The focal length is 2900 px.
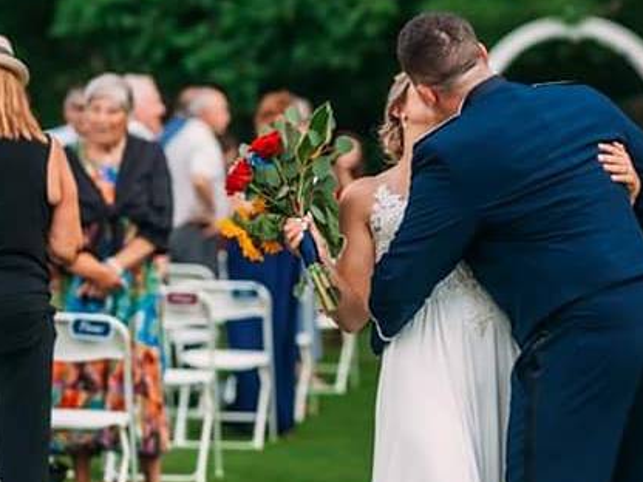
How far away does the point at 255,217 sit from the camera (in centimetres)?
799

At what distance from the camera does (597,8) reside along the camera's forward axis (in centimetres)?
2759

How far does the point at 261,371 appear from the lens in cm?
1667

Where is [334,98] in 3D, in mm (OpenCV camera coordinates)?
(140, -1503, 30587)

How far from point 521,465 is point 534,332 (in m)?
0.35

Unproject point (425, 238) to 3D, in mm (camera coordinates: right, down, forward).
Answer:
(272, -6, 7559)

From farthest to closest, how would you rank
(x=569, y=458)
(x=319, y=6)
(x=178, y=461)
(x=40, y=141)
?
(x=319, y=6) → (x=178, y=461) → (x=40, y=141) → (x=569, y=458)

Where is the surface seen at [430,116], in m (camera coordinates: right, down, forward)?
(0.30, -0.34, 7.94)

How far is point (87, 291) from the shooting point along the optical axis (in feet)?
41.9

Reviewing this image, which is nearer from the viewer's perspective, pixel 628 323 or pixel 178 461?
pixel 628 323

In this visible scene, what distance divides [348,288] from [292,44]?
20.8m

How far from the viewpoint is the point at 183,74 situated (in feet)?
94.9

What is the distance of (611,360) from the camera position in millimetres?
7584

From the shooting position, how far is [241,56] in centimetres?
2820

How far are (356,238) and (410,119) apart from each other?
1.36 ft

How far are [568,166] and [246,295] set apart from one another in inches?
363

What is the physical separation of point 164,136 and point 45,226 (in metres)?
6.89

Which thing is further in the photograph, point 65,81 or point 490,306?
point 65,81

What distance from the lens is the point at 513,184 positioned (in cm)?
755

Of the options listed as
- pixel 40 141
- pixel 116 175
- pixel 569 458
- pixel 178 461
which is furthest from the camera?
pixel 178 461

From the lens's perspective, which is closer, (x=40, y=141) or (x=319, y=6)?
(x=40, y=141)

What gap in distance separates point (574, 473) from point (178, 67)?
21637 mm

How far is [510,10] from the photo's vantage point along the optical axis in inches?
1048
